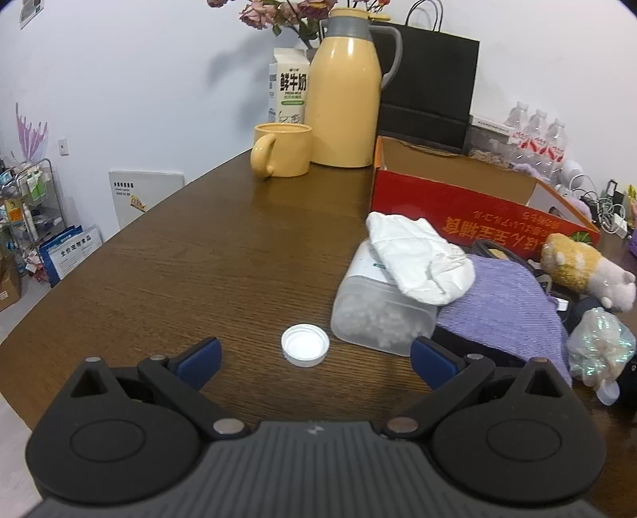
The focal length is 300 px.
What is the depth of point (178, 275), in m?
0.238
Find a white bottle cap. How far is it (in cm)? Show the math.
Location: (305, 345)
Opposite edges: (281, 345), (329, 345)
Apparent size = 329 - 281 = 48 px
Real size: about 3.0 cm
Depth = focal length * real size / apparent size = 300 * 3.0 / 48 = 18.8 cm
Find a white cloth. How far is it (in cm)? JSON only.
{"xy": [418, 255], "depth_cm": 18.9}
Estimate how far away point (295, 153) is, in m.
0.435
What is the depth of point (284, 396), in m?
0.158
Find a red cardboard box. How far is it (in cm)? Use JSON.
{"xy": [477, 203], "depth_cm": 28.1}
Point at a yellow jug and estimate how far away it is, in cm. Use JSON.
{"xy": [346, 92], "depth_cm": 43.8}
